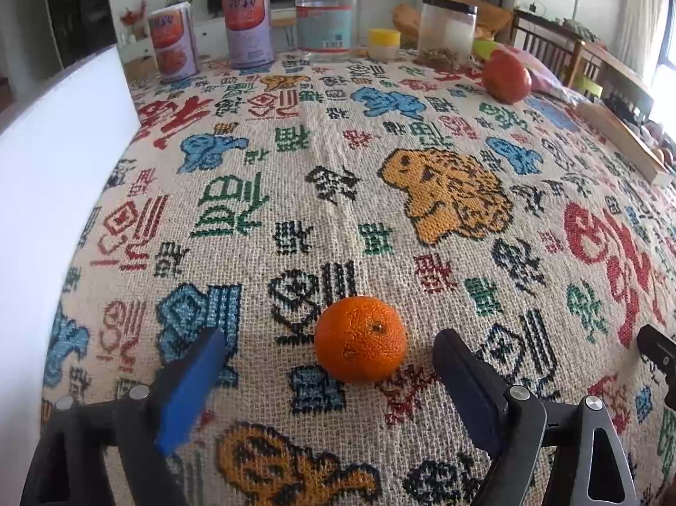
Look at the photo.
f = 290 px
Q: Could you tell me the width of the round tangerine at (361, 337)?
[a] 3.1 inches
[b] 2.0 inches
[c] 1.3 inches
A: c
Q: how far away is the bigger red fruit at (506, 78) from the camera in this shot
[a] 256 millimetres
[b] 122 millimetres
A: a
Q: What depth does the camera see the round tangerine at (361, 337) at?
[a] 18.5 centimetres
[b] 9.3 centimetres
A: b
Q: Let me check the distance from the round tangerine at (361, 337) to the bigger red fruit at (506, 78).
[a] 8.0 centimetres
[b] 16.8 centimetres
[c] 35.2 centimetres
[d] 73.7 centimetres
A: c
